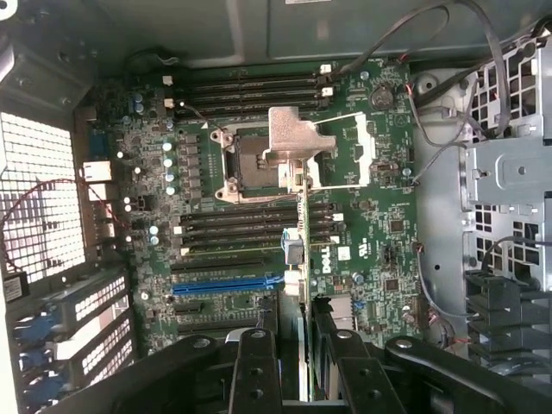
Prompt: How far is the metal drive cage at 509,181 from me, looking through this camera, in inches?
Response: The depth is 9.9 in.

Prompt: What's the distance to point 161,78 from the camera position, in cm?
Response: The depth is 31.8 cm.

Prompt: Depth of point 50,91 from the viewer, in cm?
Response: I'd say 23.5 cm.

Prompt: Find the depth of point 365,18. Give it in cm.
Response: I'd say 24.9 cm.

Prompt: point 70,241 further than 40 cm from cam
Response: No.

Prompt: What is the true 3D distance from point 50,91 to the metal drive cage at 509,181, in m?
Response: That's roughly 0.338 m.

